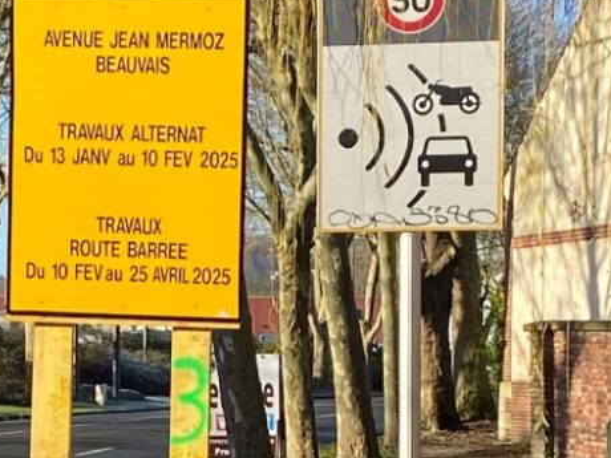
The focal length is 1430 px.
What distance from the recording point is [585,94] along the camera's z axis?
280 inches

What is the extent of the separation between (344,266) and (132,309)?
11154mm

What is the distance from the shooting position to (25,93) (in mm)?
6279

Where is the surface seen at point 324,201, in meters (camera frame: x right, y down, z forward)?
(0.12, -0.17, 8.79)

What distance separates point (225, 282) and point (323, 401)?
48.2m

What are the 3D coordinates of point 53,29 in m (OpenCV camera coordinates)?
(-1.12, -0.89, 6.32)

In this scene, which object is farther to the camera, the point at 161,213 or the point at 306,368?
the point at 306,368

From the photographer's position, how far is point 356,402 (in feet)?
58.7

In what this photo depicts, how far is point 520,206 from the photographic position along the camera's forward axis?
22.4m

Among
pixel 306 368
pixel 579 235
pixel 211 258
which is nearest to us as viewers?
pixel 211 258

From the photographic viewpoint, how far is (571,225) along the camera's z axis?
20.6 m

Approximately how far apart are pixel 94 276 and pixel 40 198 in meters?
0.42

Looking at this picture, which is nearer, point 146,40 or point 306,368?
point 146,40

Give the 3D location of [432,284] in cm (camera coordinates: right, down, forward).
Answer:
(222, 99, 2552)

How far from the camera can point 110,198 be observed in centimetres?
624

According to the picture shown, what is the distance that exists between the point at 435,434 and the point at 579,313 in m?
5.30

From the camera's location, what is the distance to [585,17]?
637 cm

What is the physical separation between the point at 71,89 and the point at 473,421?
24.3 m

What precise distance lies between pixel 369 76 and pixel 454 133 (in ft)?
5.52

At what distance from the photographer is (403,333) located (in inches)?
351

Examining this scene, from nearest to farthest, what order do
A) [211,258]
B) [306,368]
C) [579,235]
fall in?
[211,258]
[306,368]
[579,235]

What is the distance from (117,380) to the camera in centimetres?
5174

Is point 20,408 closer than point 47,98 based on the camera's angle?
No
